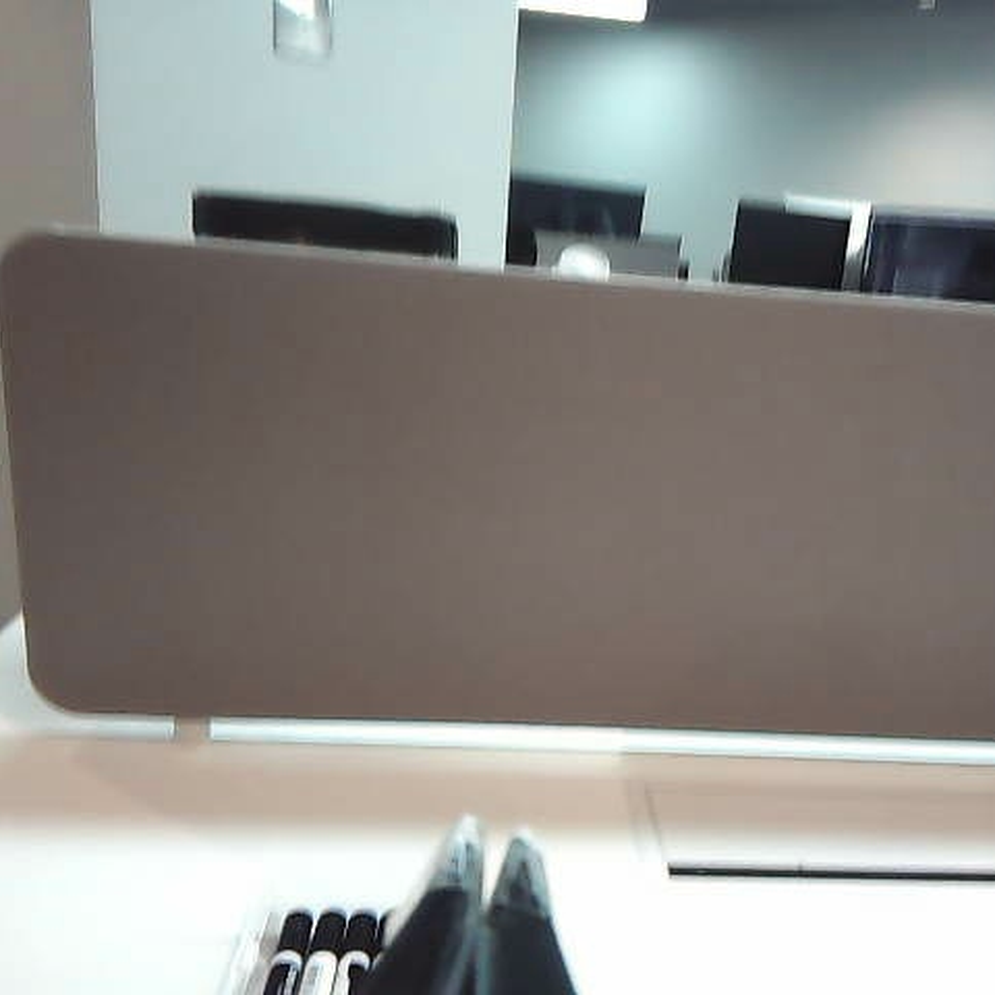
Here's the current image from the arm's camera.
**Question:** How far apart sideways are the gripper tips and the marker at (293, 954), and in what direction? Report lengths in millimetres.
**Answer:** Approximately 132 mm to the left.

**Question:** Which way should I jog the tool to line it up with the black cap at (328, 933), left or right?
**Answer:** That's left.

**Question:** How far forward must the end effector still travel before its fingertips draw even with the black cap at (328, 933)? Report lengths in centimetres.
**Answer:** I'd say 24.3 cm.

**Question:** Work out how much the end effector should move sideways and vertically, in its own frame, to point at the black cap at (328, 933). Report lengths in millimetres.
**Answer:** You'd move 119 mm to the left and 340 mm down.

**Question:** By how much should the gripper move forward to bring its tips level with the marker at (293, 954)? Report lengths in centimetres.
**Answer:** Something like 22.9 cm.

